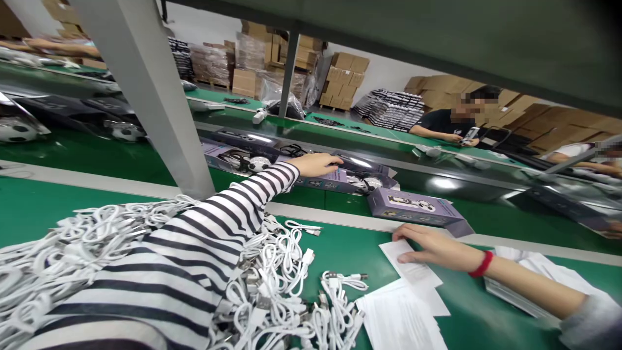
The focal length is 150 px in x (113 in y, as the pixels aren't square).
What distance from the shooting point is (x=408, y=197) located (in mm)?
390

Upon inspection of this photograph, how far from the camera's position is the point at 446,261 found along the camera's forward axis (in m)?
0.25

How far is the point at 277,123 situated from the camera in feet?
3.22

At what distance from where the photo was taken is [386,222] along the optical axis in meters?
0.35

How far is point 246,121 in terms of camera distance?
804mm

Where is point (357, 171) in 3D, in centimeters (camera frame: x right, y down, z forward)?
(14.6, -1.2, 48.9)

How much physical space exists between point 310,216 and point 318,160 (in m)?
0.16

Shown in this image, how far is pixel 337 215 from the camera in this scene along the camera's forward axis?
344mm

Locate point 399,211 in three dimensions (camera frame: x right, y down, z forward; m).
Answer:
(0.206, 0.113, 0.364)

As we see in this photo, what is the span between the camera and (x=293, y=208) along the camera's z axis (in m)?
0.34

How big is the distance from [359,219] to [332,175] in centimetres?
14.9

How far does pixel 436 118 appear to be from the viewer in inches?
50.57

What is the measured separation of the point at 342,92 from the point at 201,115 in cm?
457.9

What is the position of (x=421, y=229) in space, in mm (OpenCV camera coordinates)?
(218, 143, 306)

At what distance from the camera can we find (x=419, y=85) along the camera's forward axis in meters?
3.80
